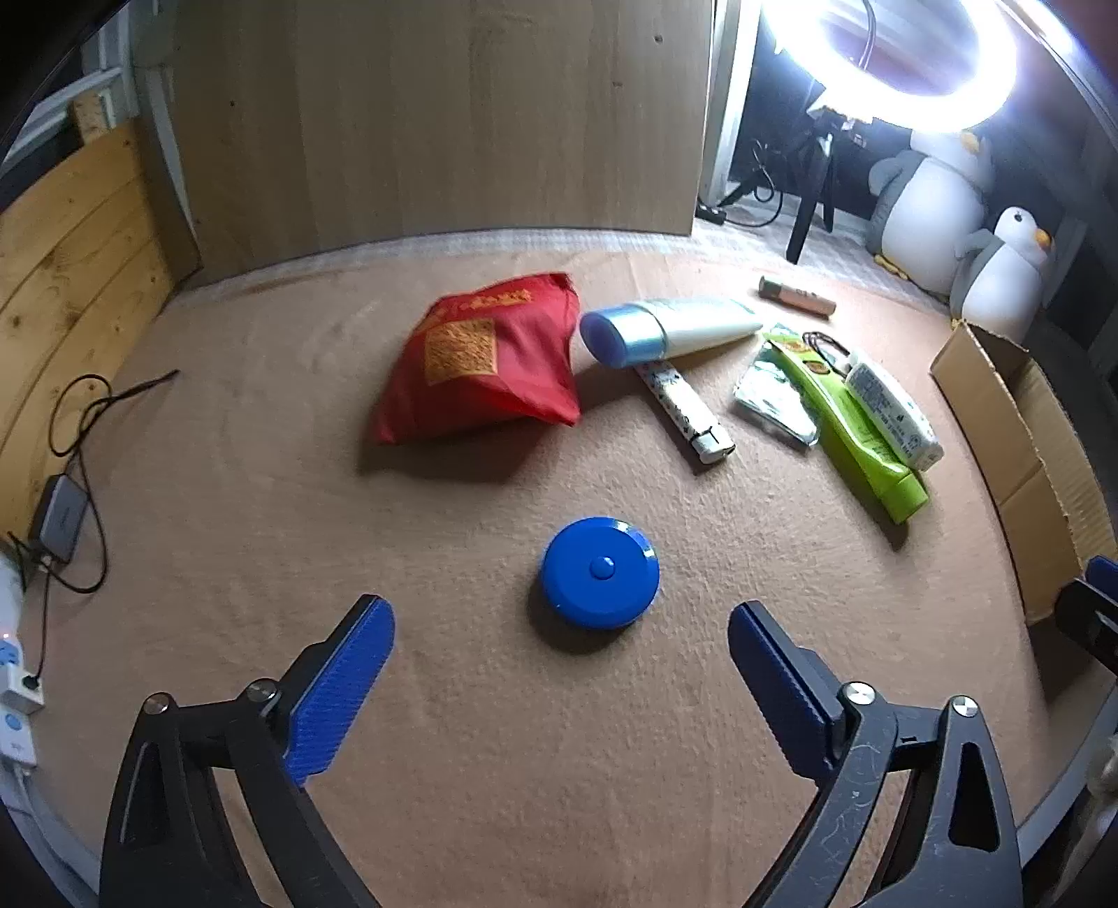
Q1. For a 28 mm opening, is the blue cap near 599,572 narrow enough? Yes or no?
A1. No.

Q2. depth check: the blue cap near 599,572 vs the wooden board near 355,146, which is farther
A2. As for the blue cap near 599,572 and the wooden board near 355,146, the farther away is the wooden board.

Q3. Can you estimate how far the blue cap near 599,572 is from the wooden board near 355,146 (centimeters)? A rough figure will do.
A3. Measured point to point, the wooden board near 355,146 and the blue cap near 599,572 are 42 cm apart.

